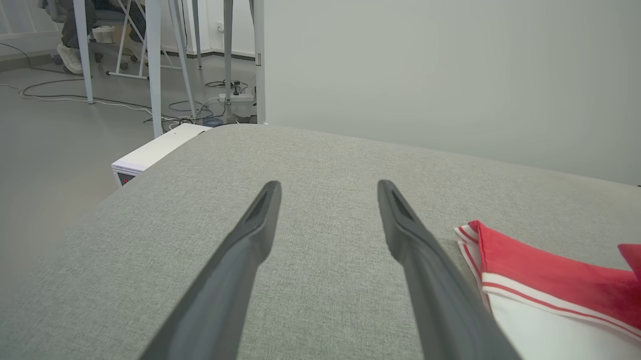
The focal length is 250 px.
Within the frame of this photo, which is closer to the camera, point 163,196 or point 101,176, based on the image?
point 163,196

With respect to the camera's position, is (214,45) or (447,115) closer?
(447,115)

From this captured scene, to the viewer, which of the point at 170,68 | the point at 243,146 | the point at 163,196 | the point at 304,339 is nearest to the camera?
the point at 304,339

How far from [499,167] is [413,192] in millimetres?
244

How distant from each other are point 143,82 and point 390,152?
239.4 centimetres

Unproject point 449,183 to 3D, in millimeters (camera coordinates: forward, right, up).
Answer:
(379, 203, -19)

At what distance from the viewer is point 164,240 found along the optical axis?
0.254 meters

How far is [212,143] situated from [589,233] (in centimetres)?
59.4

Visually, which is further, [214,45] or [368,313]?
[214,45]

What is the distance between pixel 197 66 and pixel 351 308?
2.890 metres

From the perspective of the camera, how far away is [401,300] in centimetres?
22.1

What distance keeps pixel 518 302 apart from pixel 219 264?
0.899ft

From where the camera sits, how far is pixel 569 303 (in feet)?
0.702

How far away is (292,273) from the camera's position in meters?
0.234

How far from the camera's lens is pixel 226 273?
0.216ft

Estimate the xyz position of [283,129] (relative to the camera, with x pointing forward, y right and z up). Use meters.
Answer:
(0.529, -0.079, 0.091)

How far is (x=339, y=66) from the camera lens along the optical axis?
0.687 meters

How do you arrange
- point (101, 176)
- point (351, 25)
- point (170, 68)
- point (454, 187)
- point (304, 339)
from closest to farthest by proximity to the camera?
point (304, 339) → point (454, 187) → point (351, 25) → point (101, 176) → point (170, 68)

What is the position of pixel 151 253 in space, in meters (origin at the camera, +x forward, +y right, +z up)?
(0.241, -0.170, -0.083)

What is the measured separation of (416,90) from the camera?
670mm

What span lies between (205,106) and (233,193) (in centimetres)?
152.3

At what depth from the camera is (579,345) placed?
0.639 ft

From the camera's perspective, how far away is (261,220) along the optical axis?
81 millimetres
